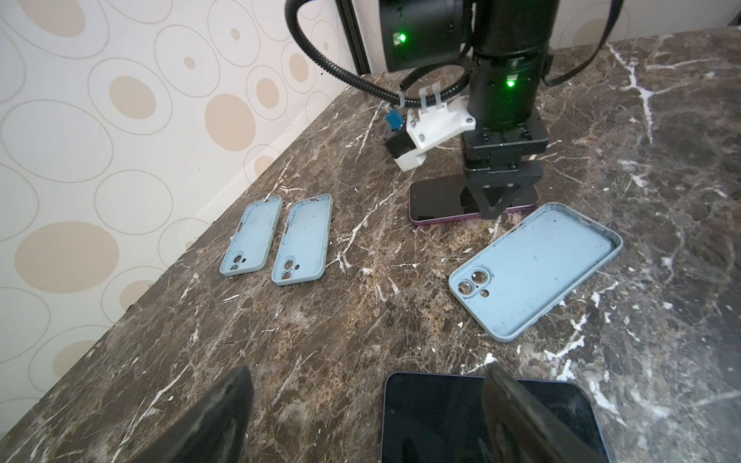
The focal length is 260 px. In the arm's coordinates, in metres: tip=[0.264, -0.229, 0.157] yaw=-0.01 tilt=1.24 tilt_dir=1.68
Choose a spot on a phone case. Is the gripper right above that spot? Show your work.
Phone case: at (302, 251)
Spot straight below the gripper: (431, 437)
Gap right in the picture ≈ -0.146 m
Gap up in the picture ≈ 0.208 m
Picture right, in the arm's axes = (cos(yaw), sin(yaw)) = (cos(-0.01), sin(-0.01)) = (1.000, -0.010)
Picture up, in the arm's axes = (-sin(yaw), cos(yaw)) = (0.010, 1.000)
Move = gap right * picture right + gap up * picture up = -0.146 * (1.000, -0.010) + 0.208 * (0.010, 1.000) = (-0.144, 0.209) m
Goal = tip + move = (0.264, -0.229) + (-0.144, 0.209) = (0.120, -0.020) m
Length of the move = sqrt((-0.144)^2 + 0.209^2) = 0.254 m
Lined up (within 0.02 m)? 0.254 >= 0.02, so no
